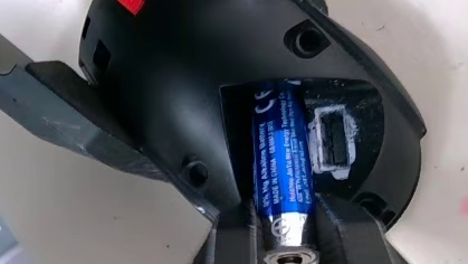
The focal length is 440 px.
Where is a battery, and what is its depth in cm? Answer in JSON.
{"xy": [284, 198], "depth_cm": 9.8}
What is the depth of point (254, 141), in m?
0.109
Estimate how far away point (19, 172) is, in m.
0.177
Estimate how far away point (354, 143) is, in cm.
10.7
